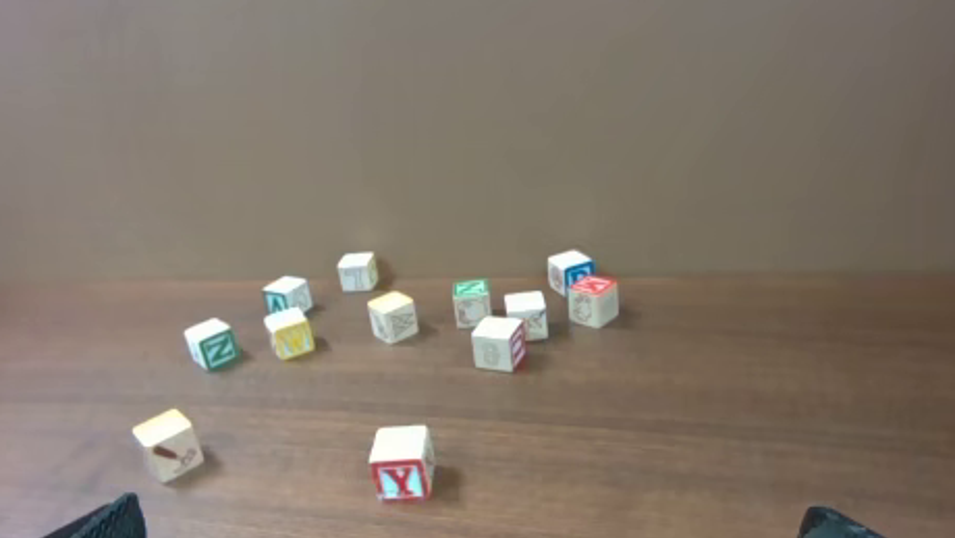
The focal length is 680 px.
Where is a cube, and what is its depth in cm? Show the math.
Pixel: (403, 449)
Endpoints: (402, 426), (402, 499)
Apparent size = 499 - 426 = 73 px
Real size ≈ 4.1 cm
Depth = focal length · real size / apparent size = 680 · 4.1 / 73 = 38.2 cm
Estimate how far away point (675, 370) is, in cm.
47.3
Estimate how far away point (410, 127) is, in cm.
61.8
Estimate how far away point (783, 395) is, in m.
0.432
